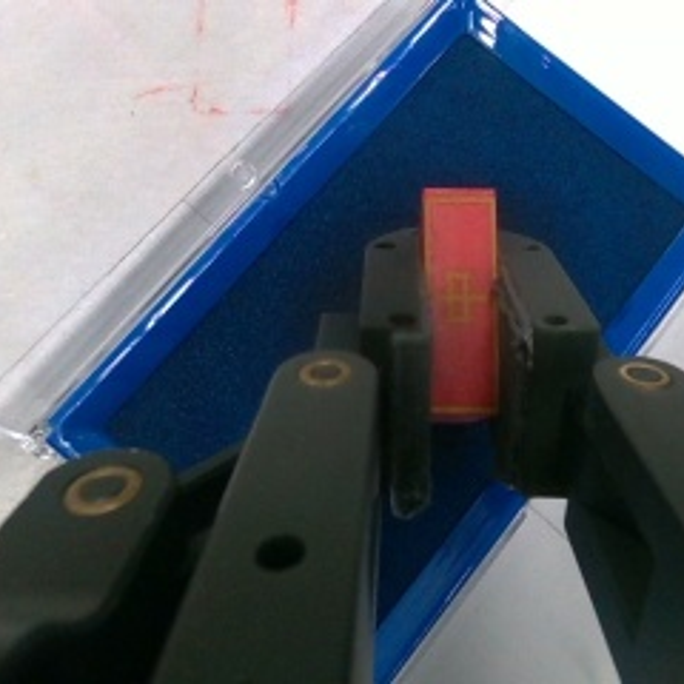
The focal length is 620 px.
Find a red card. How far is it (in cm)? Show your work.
Location: (460, 206)
Endpoints: (458, 188), (462, 419)
Span in the image = √((462 - 458)² + (419 - 188)²) = 231 px
Actual span ≈ 3.9 cm
Distance = focal length × actual span / span in the image = 620 × 3.9 / 231 = 10.5 cm
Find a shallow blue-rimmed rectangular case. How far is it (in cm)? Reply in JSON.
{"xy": [468, 112], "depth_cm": 13.7}
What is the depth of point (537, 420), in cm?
8.8
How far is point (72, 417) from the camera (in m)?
0.12
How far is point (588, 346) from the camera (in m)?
0.09
